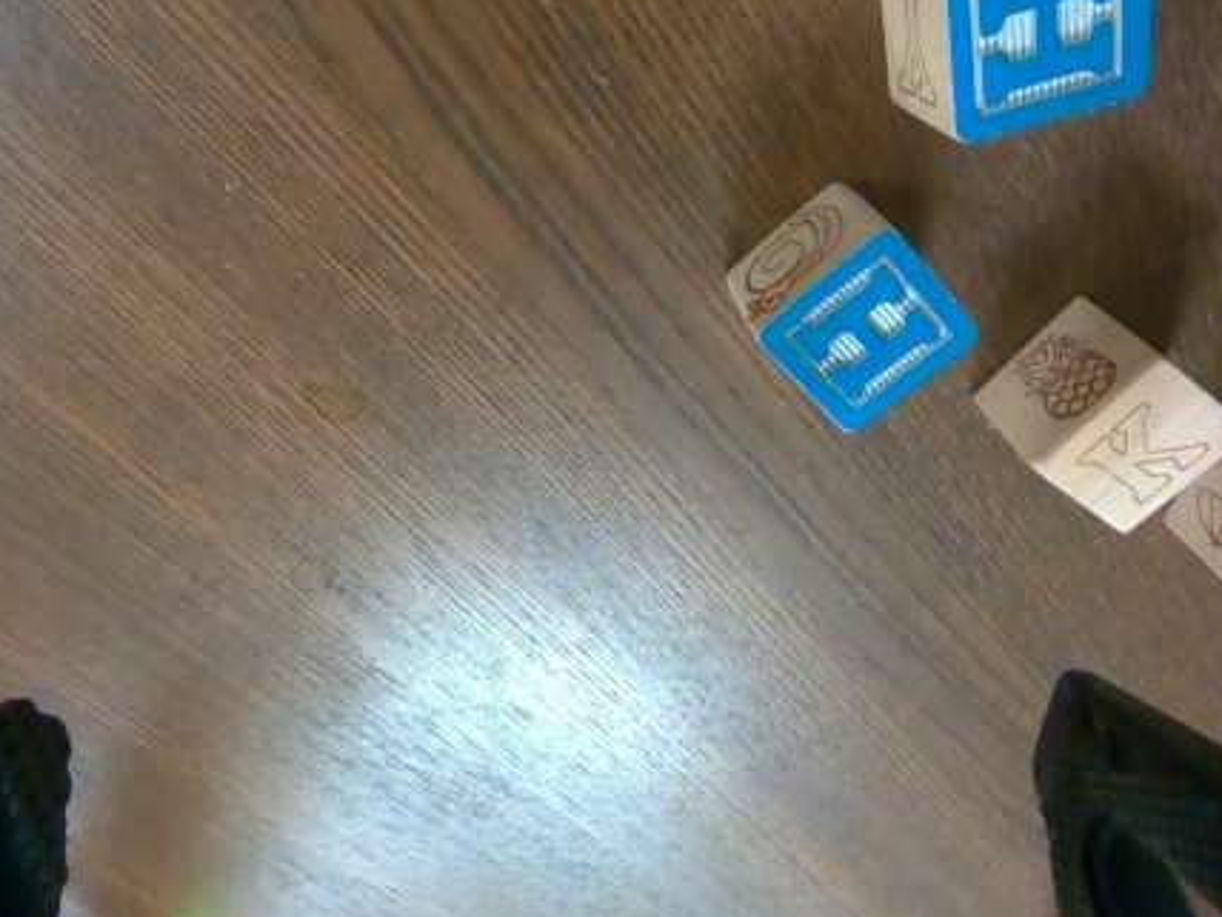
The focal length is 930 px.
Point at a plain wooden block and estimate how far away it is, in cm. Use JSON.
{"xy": [1103, 415], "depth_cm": 17.4}
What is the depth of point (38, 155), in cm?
18.1
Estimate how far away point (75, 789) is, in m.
0.090
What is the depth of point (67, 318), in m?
0.198
